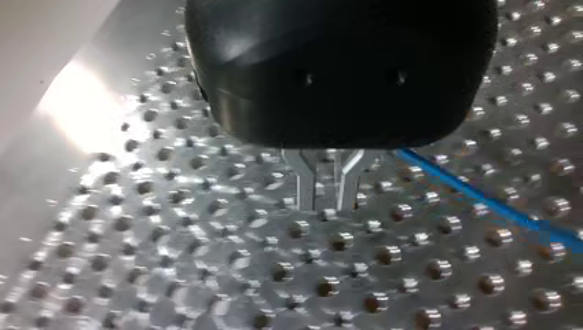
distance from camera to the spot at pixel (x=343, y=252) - 0.178 metres
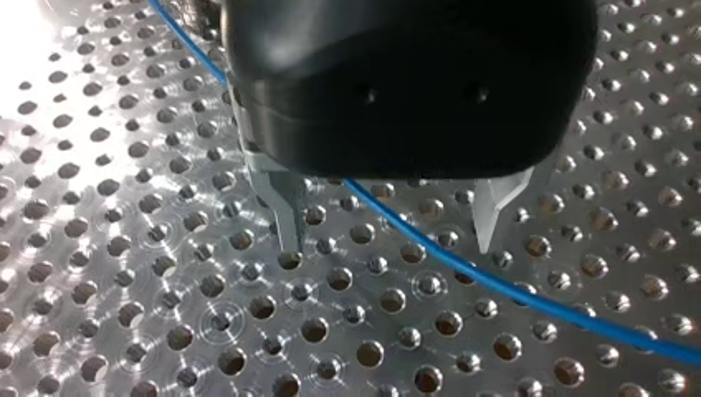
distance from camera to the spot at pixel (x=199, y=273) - 0.181 metres
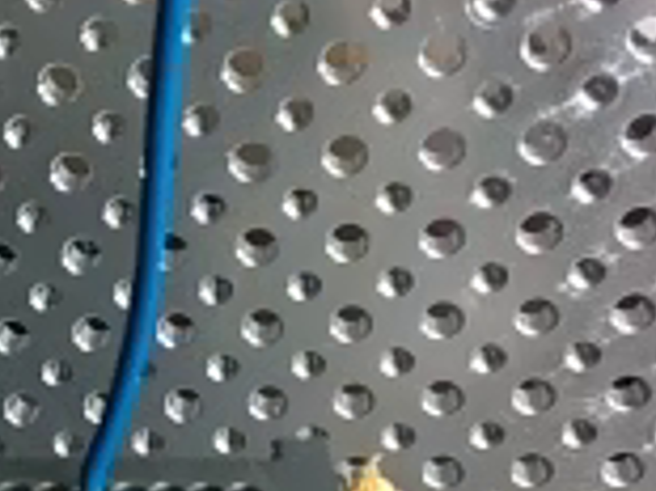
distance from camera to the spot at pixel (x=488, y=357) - 0.301 metres
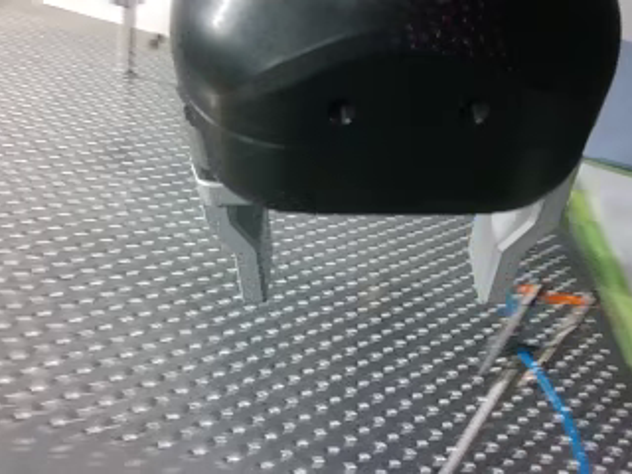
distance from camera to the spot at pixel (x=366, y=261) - 0.542 metres
